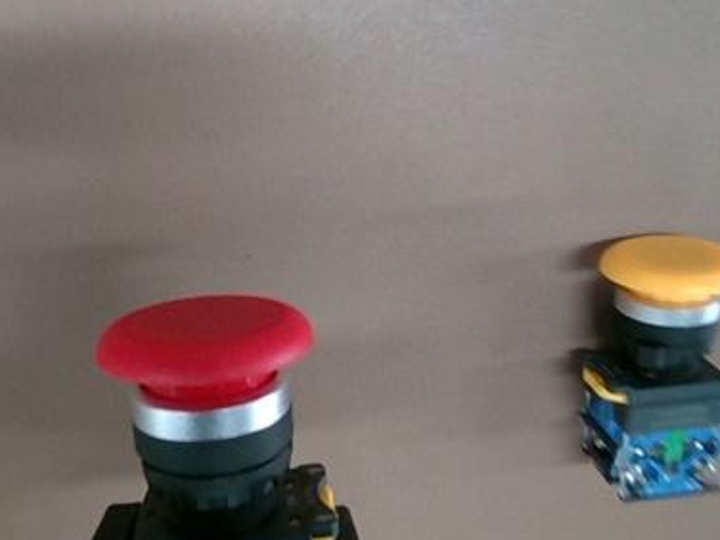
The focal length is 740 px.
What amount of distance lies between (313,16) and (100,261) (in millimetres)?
92

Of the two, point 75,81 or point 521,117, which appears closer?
point 75,81

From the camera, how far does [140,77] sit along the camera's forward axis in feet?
0.645

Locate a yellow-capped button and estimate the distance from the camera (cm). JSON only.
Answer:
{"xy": [663, 364], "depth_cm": 21.9}

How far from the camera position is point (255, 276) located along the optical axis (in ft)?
0.720

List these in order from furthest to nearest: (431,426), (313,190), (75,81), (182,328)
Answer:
(431,426)
(313,190)
(75,81)
(182,328)

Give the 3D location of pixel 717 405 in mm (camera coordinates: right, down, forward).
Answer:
(103, 39, 226)

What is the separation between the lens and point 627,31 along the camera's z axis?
0.216m

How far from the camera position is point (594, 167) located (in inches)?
8.93

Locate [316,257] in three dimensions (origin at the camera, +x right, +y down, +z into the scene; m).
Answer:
(-0.013, -0.004, 0.221)

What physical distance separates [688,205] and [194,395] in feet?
0.572

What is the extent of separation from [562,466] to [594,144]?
108 millimetres

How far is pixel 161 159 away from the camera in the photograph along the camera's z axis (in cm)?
20.4

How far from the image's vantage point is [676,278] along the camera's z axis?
0.214 meters

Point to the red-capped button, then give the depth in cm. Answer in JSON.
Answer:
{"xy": [203, 345], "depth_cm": 12.2}

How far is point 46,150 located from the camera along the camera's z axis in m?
0.198

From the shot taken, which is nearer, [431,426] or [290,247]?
[290,247]

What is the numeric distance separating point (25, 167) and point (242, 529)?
4.92 inches

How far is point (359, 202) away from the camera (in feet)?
0.715
